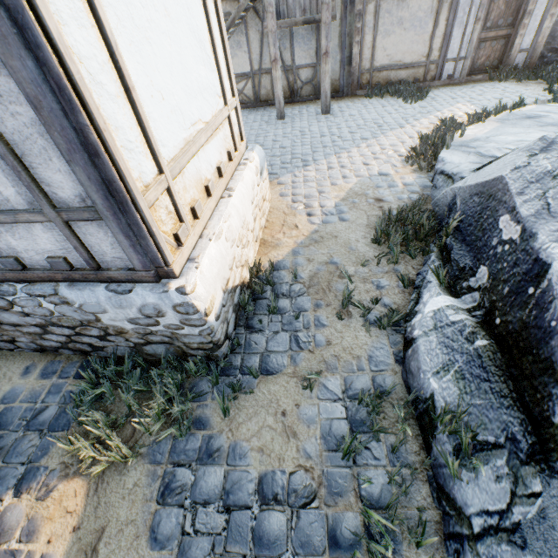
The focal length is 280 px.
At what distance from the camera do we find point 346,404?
95.9 inches

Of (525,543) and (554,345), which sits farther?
(554,345)

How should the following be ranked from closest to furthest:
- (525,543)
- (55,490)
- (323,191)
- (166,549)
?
(525,543), (166,549), (55,490), (323,191)

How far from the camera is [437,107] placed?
785cm

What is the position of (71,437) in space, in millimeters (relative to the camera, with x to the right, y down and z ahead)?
(-1709, 1301, 2293)

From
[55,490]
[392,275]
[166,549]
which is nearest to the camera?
[166,549]

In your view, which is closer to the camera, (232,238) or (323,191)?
(232,238)

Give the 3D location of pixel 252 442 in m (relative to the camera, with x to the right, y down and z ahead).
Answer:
(-0.22, 1.35, 2.31)

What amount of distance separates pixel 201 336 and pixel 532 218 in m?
3.01

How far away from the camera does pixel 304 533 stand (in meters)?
1.88

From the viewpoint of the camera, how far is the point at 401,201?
463cm

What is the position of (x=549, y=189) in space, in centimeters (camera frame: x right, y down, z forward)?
(234, -77, 241)

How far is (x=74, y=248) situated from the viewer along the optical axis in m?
2.19

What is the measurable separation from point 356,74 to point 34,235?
1071cm

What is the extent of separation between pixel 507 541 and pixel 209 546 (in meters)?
1.86

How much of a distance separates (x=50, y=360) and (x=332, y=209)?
14.3 ft

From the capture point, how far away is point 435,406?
2.15 metres

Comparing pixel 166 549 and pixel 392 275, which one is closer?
pixel 166 549

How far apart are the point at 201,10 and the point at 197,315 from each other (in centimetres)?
314

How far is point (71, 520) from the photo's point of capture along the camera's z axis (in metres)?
2.07

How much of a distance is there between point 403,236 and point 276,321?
2.06 metres

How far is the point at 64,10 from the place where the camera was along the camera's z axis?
54.2 inches

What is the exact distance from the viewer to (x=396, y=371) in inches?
102
